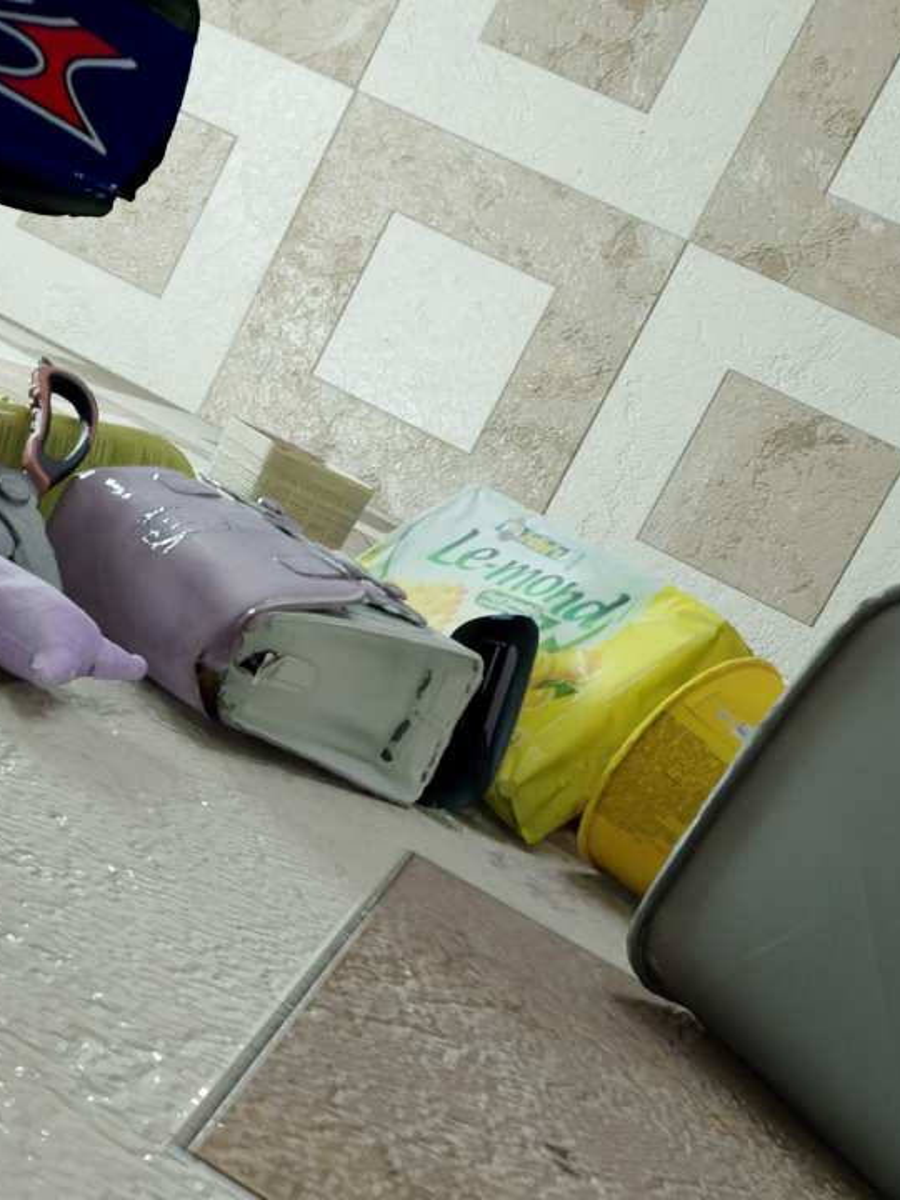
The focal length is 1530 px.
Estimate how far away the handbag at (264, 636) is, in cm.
74.9
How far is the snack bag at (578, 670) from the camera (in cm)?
84.8
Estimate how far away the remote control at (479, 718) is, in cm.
76.2
